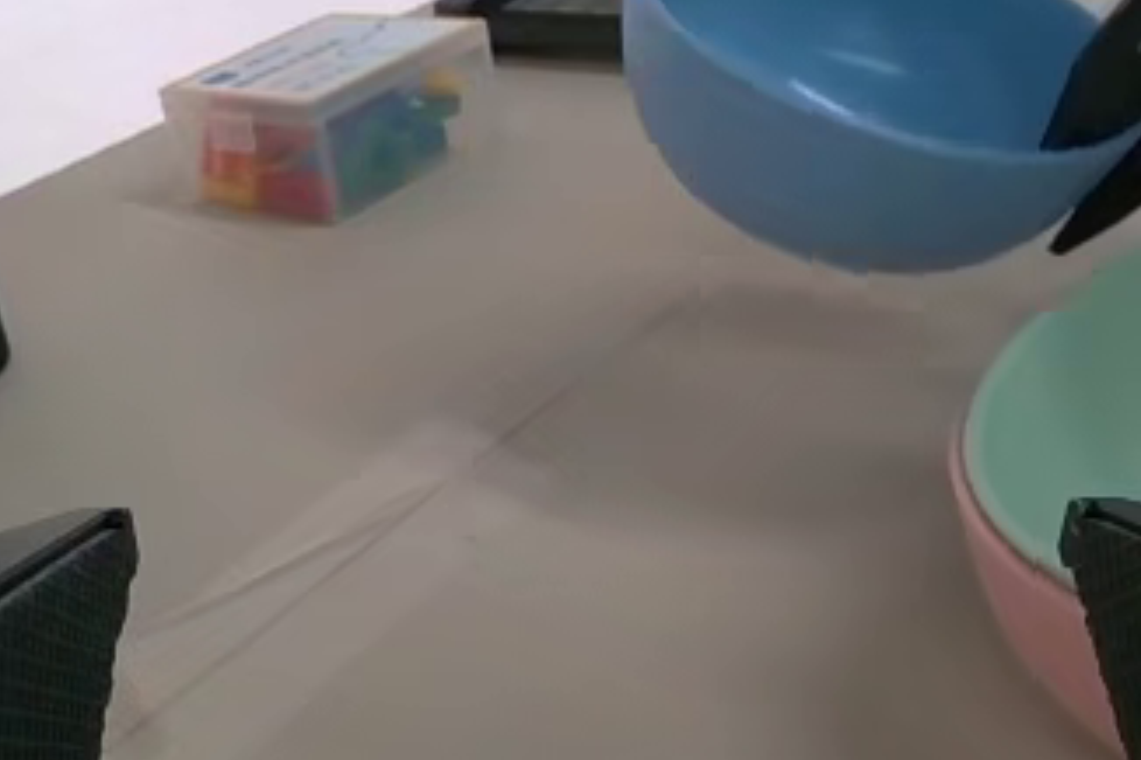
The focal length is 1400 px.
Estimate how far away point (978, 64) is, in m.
0.395
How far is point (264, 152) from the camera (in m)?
0.605
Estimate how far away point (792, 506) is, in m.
0.349
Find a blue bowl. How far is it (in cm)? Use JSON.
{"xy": [845, 71], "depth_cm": 41.2}
